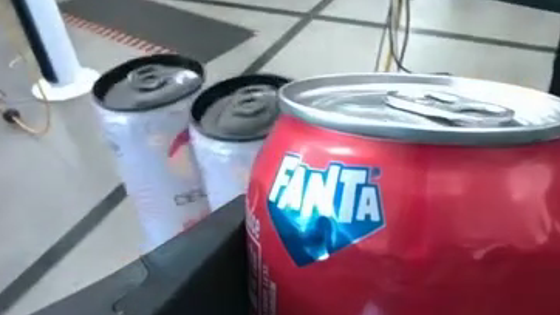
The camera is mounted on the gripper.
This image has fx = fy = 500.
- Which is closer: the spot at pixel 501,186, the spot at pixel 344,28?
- the spot at pixel 501,186
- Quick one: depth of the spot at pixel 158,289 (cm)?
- 7cm
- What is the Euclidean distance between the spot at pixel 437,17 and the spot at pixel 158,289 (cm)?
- 301cm
